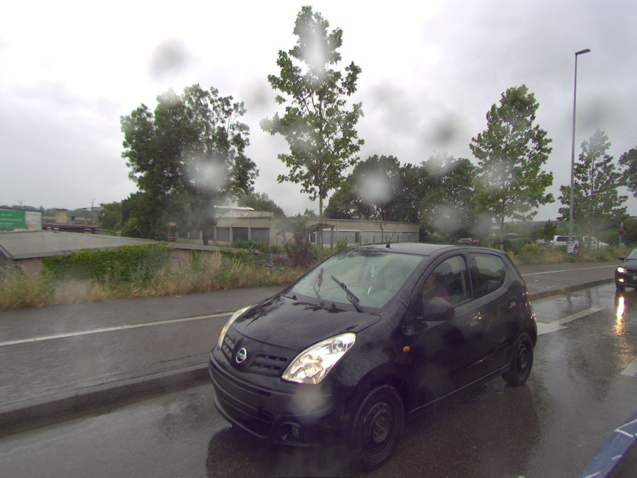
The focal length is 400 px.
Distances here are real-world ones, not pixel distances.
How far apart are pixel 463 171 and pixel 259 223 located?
34.7 meters

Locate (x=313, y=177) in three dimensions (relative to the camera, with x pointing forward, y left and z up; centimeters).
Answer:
(1379, 20, 207)

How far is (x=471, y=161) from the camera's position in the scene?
214ft

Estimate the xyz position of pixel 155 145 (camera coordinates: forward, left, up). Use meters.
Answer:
(29.41, 12.24, 6.78)

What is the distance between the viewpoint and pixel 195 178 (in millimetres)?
32521

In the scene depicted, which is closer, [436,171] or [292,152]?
[292,152]

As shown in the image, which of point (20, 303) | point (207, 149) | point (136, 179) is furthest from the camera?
point (207, 149)

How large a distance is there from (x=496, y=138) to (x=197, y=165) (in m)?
25.3

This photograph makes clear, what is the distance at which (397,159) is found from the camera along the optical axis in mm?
77743

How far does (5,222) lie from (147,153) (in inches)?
1107

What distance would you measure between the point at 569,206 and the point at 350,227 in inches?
1209

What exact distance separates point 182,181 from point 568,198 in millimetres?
29552

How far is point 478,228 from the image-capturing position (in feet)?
212

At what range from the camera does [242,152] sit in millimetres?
37837

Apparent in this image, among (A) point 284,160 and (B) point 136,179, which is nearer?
(A) point 284,160

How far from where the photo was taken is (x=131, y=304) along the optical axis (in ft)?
22.7

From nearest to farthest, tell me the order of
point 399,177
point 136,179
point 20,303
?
point 20,303 → point 136,179 → point 399,177

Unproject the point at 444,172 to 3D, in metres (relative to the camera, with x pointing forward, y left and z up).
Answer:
(64.55, -20.45, 10.37)

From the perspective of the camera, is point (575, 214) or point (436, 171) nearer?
point (575, 214)

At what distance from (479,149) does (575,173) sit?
25.8 ft

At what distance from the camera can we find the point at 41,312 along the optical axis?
6.18 meters

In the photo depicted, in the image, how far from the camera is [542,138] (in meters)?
19.5

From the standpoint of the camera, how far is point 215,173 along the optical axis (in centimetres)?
3551
